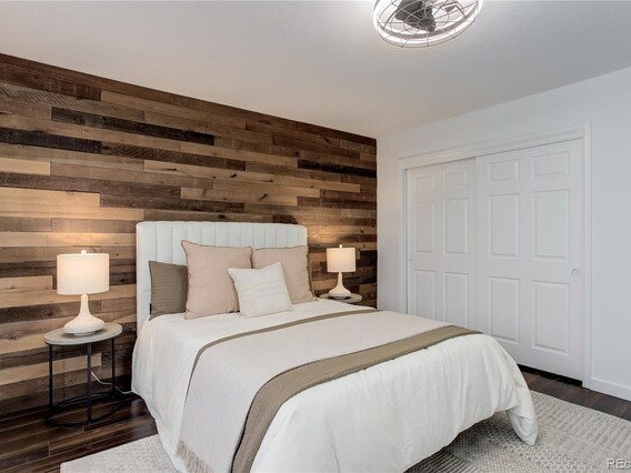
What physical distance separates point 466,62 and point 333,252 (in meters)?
2.13

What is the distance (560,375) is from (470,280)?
3.72 ft

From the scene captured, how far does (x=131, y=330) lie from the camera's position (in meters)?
3.02

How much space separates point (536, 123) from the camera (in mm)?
3270

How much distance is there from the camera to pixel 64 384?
9.04 ft

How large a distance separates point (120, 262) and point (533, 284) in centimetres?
358

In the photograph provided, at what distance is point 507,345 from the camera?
11.7 feet

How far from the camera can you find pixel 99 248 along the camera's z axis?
2891 mm

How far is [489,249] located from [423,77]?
1822 millimetres

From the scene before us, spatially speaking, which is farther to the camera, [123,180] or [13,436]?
[123,180]

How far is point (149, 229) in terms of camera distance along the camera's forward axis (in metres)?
2.94

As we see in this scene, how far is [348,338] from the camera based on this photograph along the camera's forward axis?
2084 millimetres

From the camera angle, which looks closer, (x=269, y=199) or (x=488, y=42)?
(x=488, y=42)

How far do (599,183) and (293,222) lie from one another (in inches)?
108

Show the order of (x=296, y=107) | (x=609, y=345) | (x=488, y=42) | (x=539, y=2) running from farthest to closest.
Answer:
(x=296, y=107) → (x=609, y=345) → (x=488, y=42) → (x=539, y=2)

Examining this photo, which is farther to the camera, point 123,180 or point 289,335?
point 123,180

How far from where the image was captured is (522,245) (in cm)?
342

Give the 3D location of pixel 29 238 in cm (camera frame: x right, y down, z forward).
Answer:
(-200, 1, 264)

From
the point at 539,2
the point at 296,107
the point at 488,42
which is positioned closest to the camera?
the point at 539,2

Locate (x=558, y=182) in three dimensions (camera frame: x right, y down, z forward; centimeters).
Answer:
(210, -47, 318)

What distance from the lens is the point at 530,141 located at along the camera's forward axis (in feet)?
10.9

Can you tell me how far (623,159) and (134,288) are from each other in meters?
3.94

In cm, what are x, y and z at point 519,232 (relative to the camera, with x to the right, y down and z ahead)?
(191, -4, 345)
